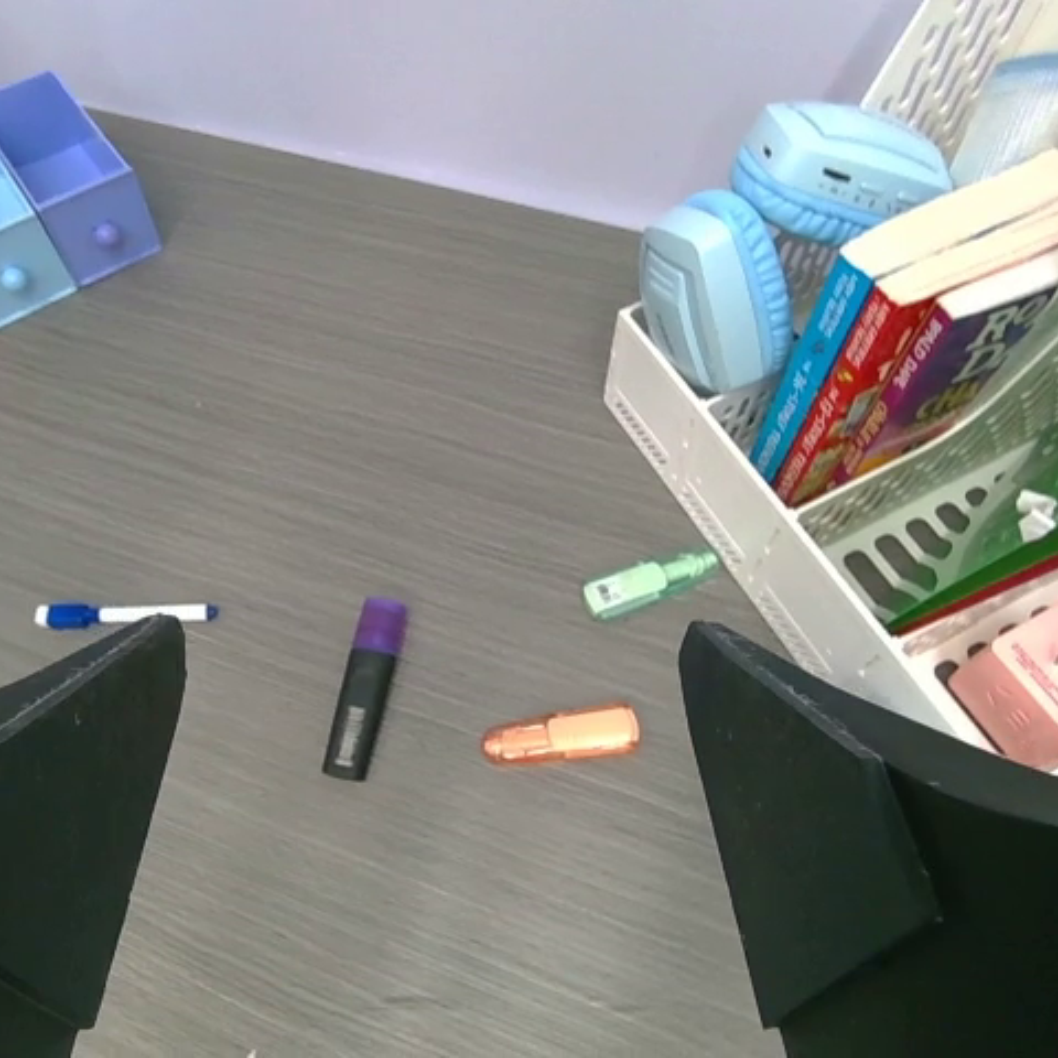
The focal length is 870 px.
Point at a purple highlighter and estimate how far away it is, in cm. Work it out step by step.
Pixel: (380, 633)
Edge pixels: (341, 776), (389, 600)
Apparent span = √((389 − 341)² + (776 − 600)²) = 182 px
Real span ≈ 10.4 cm
Depth = focal length × real span ÷ apparent span = 870 × 10.4 ÷ 182 = 49.7 cm
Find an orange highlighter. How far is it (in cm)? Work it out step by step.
Pixel: (605, 728)
Edge pixels: (486, 752), (638, 724)
Apparent span = √((638 − 486)² + (752 − 724)²) = 155 px
Real span ≈ 8.4 cm
Depth = focal length × real span ÷ apparent span = 870 × 8.4 ÷ 155 = 47.1 cm
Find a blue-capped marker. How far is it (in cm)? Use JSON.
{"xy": [60, 616], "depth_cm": 52.7}
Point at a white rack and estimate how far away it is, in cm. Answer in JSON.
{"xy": [873, 563], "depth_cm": 51.9}
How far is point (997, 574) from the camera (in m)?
0.334
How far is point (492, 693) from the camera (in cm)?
49.9
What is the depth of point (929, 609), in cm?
37.9
